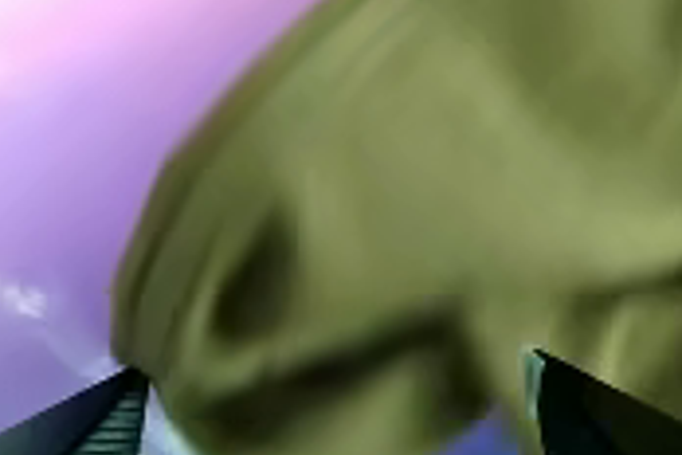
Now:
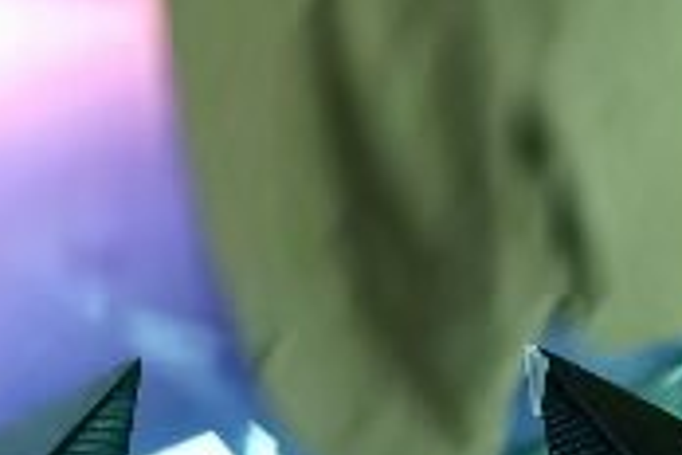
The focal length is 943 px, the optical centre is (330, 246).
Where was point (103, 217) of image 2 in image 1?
out of view
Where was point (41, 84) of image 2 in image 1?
out of view
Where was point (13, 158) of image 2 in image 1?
out of view
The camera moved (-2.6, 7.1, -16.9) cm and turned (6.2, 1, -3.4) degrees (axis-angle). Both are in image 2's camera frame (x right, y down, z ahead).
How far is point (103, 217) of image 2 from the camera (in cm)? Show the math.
Same point in image 1: out of view, so can't triangulate
Estimated depth ≈ 32.2 cm
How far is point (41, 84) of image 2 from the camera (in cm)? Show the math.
Same point in image 1: out of view, so can't triangulate
Estimated depth ≈ 29.1 cm
